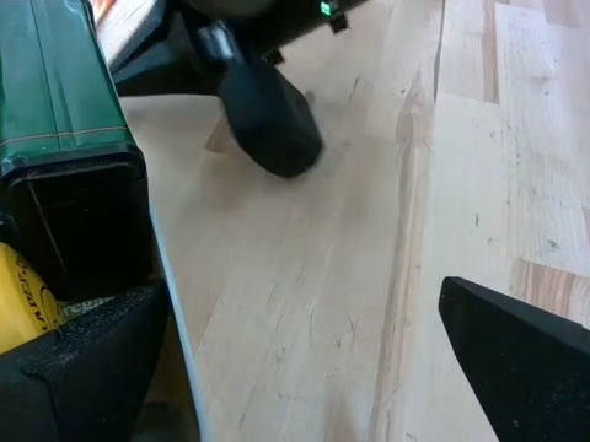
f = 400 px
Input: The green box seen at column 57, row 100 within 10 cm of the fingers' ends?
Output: Yep.
